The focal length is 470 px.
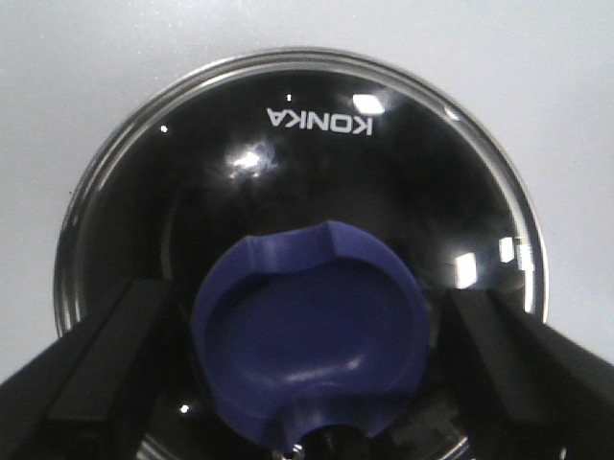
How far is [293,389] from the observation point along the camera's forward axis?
0.118 meters

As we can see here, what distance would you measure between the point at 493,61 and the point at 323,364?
0.198 m

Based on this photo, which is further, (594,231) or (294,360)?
(594,231)

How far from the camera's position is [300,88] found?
0.507 feet

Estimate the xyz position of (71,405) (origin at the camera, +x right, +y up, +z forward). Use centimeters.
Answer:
(-3.7, -3.0, 7.4)

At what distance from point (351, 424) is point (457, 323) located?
37 millimetres

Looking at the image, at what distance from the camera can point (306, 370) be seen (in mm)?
119

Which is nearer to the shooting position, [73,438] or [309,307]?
[73,438]

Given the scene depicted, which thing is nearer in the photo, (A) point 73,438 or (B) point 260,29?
(A) point 73,438

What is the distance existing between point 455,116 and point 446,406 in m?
0.096

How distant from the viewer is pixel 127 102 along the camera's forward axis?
0.809 feet

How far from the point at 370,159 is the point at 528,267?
0.062 metres

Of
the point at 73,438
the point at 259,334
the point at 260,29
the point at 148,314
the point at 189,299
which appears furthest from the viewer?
the point at 260,29

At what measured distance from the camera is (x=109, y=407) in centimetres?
7.5

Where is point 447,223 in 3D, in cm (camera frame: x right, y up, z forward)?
(4.6, -0.4, 15.4)

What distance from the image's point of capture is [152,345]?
95 mm

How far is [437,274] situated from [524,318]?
0.058 meters

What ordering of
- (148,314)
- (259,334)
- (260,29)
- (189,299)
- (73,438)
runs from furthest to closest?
(260,29), (189,299), (259,334), (148,314), (73,438)

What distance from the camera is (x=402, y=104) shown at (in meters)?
0.154

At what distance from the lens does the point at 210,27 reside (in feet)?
0.804

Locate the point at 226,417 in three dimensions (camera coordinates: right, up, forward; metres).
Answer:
(-0.019, -0.050, 0.114)

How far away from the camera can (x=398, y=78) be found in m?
0.156
